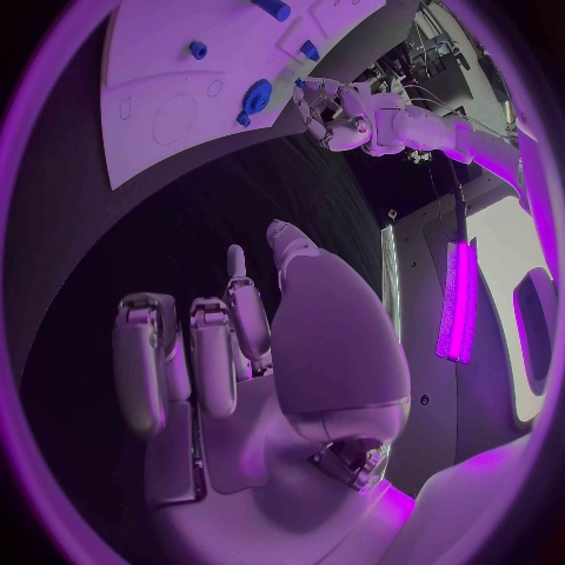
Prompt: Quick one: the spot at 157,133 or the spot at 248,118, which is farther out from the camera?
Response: the spot at 248,118

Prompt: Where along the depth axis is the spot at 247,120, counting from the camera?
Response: approximately 23.0 cm

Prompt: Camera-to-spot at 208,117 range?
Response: approximately 17.4 cm

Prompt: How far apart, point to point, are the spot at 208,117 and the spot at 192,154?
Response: approximately 6.4 cm

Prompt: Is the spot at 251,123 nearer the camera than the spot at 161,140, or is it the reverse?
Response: the spot at 161,140

